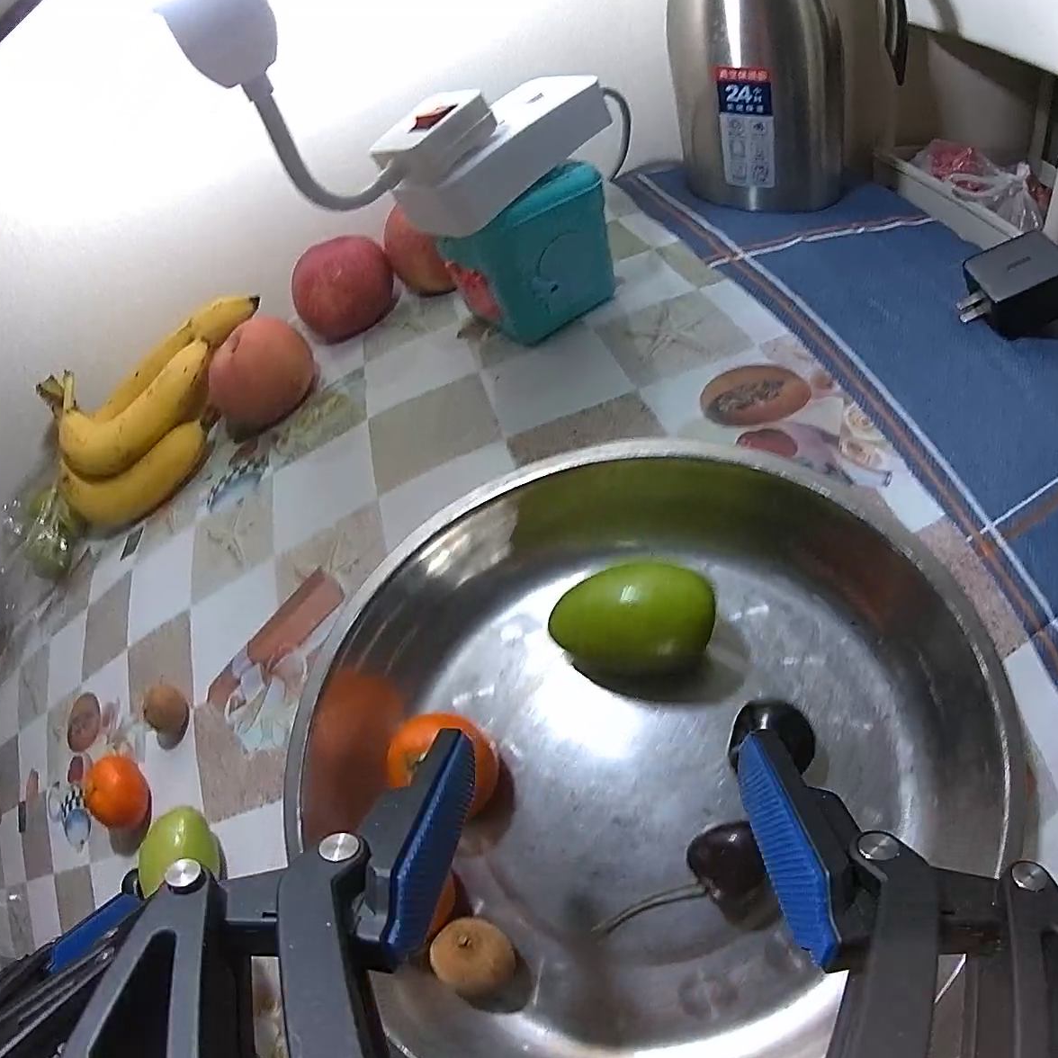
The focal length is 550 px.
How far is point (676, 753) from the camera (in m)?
0.18
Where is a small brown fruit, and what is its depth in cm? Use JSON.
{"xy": [473, 954], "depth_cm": 13.8}
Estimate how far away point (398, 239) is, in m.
0.28
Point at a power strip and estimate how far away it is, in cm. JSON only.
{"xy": [524, 148], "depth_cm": 18.2}
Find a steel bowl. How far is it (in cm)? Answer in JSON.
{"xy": [948, 593], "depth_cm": 14.7}
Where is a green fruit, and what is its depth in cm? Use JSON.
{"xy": [633, 631], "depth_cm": 16.7}
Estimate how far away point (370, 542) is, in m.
0.23
